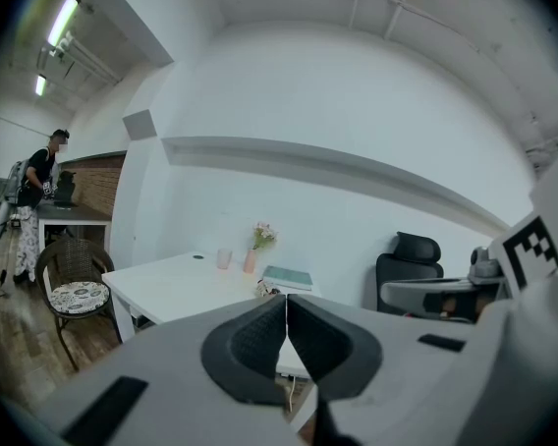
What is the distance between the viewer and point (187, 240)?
0.97m

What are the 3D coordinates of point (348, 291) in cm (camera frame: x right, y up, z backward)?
(42.3, -42.3, -81.6)

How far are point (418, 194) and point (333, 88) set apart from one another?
0.89 m

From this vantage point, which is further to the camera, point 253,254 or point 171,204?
point 171,204

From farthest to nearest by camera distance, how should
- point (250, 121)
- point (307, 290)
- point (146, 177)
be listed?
point (146, 177)
point (250, 121)
point (307, 290)

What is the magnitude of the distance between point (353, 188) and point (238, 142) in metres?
0.76

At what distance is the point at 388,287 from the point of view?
147 mm

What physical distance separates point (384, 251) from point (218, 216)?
3.560ft

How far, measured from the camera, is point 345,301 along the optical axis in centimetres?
81.6

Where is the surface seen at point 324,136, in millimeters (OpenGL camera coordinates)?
(242, 464, -698)

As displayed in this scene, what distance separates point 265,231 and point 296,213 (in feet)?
0.73

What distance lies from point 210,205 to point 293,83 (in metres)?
0.98

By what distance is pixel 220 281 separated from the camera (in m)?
0.61

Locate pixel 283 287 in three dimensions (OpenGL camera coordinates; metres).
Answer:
(0.021, -0.312, -0.684)

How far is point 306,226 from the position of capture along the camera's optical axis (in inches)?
33.76

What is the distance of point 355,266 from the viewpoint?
81.5cm

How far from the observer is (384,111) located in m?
0.65

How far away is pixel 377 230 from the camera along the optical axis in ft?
2.63

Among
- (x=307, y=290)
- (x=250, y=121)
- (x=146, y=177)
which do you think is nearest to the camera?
(x=307, y=290)

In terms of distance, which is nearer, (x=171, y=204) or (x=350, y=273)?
(x=350, y=273)

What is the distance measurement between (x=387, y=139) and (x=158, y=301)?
1251 mm

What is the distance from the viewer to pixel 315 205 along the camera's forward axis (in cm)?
85.4

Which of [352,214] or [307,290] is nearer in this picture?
[307,290]
